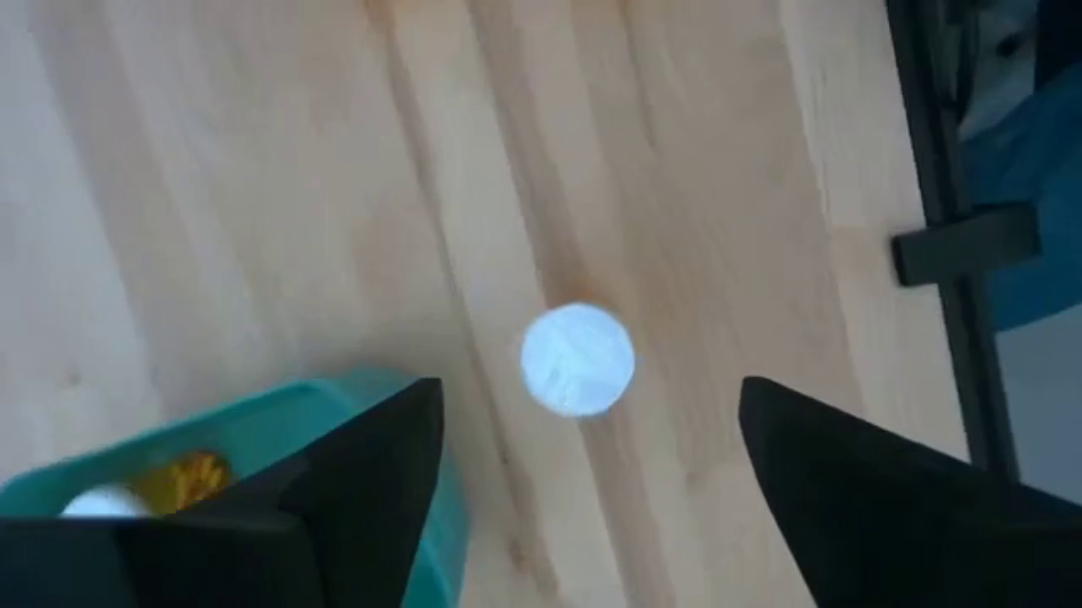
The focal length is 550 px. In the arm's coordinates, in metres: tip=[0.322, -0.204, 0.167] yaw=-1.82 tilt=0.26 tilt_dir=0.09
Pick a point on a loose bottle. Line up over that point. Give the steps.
Loose bottle: at (579, 358)
Going straight down, the gripper lands at: (596, 331)
Offset right in the picture: about -0.007 m
Offset up in the picture: about -0.011 m
Picture right, in the arm's axes = (cos(yaw), sin(yaw)) = (cos(-1.82), sin(-1.82)) = (-0.247, -0.969)
Picture up, in the arm's axes = (-sin(yaw), cos(yaw)) = (0.969, -0.247)
Move = offset right * picture right + offset up * picture up = -0.007 * (-0.247, -0.969) + (-0.011) * (0.969, -0.247) = (-0.009, 0.009) m
Goal = tip + move = (0.322, -0.204) + (-0.009, 0.009) = (0.313, -0.195) m
Length of the move = sqrt((-0.009)^2 + 0.009^2) = 0.013 m
Lined up before moving (within 0.02 m)? 0.013 < 0.02, so yes
